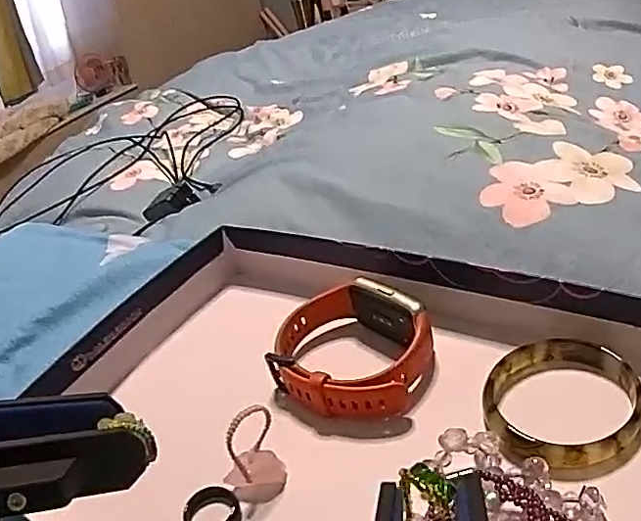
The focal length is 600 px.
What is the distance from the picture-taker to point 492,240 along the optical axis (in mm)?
442

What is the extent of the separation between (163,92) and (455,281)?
1.086 meters

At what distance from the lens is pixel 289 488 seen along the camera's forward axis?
8.22 inches

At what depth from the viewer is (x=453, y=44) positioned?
35.84 inches

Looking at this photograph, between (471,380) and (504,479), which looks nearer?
(504,479)

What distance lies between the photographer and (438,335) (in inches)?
10.34

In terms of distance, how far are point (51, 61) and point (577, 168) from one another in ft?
8.698

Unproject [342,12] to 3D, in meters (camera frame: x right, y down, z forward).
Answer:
(0.057, -1.062, 2.420)

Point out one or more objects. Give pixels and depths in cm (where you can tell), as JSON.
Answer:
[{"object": "pink charm", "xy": [260, 459], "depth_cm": 21.1}, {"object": "black ring", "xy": [208, 515]}, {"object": "purple bracelet", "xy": [549, 518]}]

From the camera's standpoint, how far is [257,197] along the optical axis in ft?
1.884

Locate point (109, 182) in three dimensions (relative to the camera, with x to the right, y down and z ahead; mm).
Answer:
(-314, -121, 850)

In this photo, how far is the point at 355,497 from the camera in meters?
0.198

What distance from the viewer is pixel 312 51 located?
4.080 ft

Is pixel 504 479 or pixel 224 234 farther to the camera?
pixel 224 234

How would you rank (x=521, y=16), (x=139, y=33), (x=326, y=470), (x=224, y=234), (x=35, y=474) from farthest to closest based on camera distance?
(x=139, y=33) → (x=521, y=16) → (x=224, y=234) → (x=326, y=470) → (x=35, y=474)

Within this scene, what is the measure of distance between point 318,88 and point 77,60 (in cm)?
200.4

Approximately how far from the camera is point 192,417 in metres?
0.254

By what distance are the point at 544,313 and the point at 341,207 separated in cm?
30.6
